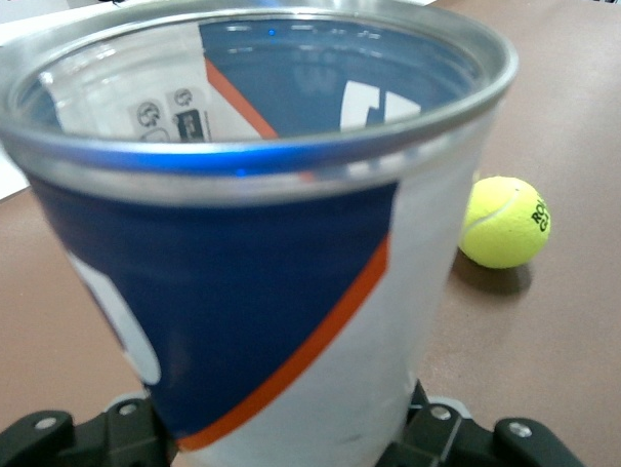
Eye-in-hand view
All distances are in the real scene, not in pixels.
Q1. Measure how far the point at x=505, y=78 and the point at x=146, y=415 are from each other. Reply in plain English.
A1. The vector from the point at x=505, y=78 to the point at x=146, y=415 has a length of 0.126 m.

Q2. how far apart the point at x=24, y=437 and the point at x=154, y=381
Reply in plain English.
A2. The straight-line distance between the point at x=24, y=437 and the point at x=154, y=381 is 0.042 m.

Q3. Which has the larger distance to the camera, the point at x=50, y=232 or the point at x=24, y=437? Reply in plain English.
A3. Of the point at x=50, y=232 and the point at x=24, y=437, the more distant from the viewpoint is the point at x=50, y=232.

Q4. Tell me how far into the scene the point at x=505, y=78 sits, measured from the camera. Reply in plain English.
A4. The point at x=505, y=78 appears at a camera distance of 0.087 m.

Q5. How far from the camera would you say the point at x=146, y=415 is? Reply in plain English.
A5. The point at x=146, y=415 sits 0.112 m from the camera.

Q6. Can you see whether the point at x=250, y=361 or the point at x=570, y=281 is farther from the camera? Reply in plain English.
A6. Between the point at x=250, y=361 and the point at x=570, y=281, the object deeper in the scene is the point at x=570, y=281.

